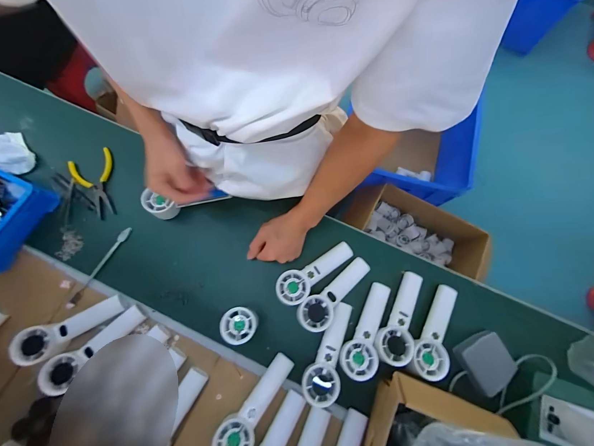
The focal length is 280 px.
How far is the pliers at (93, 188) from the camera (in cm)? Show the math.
Opposite edges: (106, 147), (101, 219)
Physical size across the line of sight: about 15.1 cm
Size in the image = sqrt((106 - 101)^2 + (219 - 147)^2) = 72 px
Distance = focal length * physical size / size in the image = 280 * 15.1 / 72 = 58.7 cm
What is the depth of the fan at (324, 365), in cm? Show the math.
Opposite edges: (339, 302), (324, 408)
Physical size across the line of sight: about 17.9 cm
Size in the image = sqrt((339 - 324)^2 + (408 - 302)^2) = 107 px
Distance = focal length * physical size / size in the image = 280 * 17.9 / 107 = 46.8 cm
